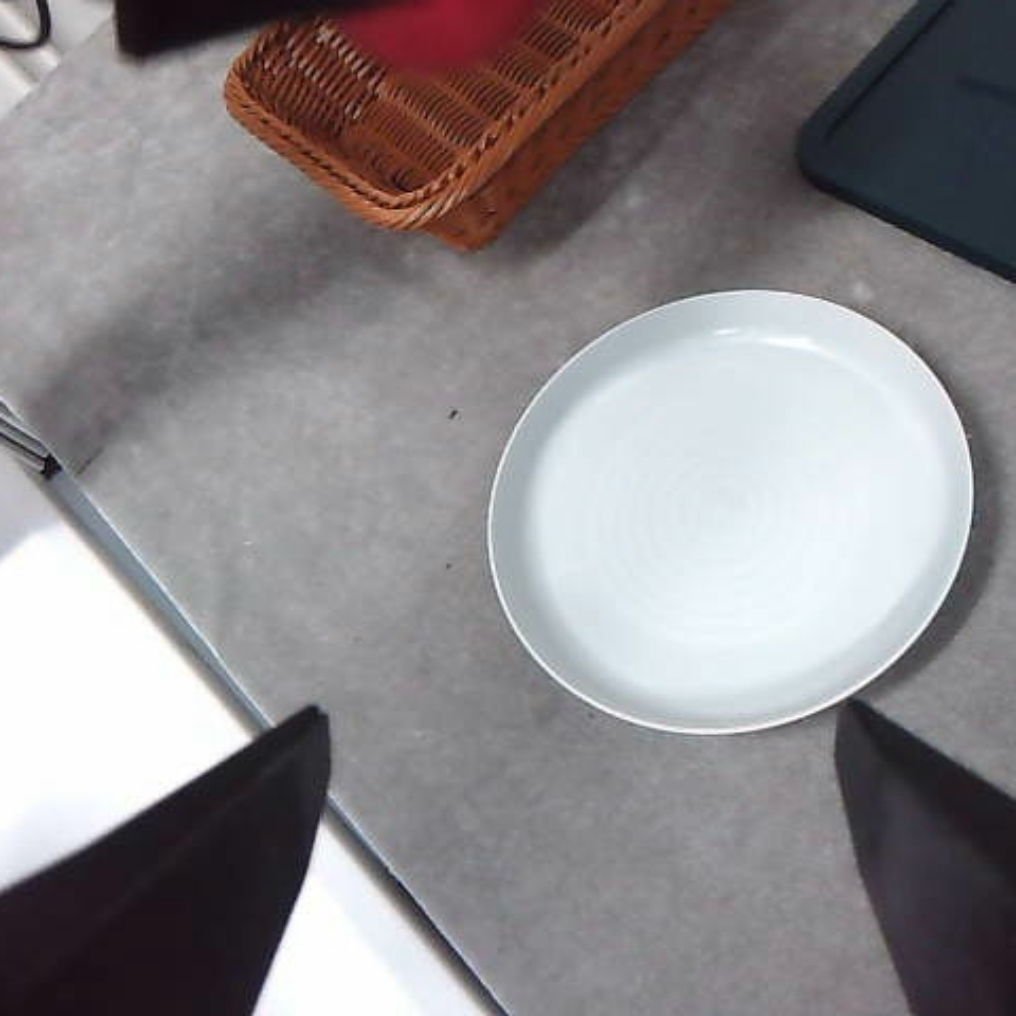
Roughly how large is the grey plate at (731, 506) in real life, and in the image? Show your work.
Real size ≈ 18.6 cm
Opposite edges: (487, 512), (972, 512)
Apparent size = 972 - 487 = 485 px
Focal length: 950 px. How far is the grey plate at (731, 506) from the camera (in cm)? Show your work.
Distance from the camera = focal length × real size / apparent size = 950 × 18.6 / 485 = 36.4 cm
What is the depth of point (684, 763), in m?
0.345
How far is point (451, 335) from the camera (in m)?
0.466
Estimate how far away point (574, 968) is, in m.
0.329
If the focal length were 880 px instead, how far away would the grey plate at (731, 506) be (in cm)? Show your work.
Distance from the camera = focal length × real size / apparent size = 880 × 18.6 / 485 = 33.7 cm
